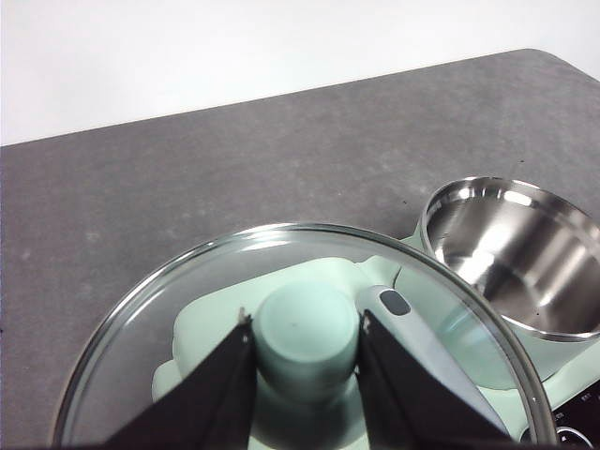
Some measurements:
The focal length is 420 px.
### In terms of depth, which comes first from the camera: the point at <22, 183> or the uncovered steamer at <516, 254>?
It looks like the uncovered steamer at <516, 254> is nearer.

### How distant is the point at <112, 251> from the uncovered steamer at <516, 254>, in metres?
Estimated: 0.403m.

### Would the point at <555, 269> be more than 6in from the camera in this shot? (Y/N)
Y

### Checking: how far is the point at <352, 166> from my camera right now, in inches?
It's roughly 23.3in from the lens.

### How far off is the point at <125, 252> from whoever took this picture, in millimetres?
Somewhere near 453mm.

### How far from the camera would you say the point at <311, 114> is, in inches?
I'd estimate 26.4in.

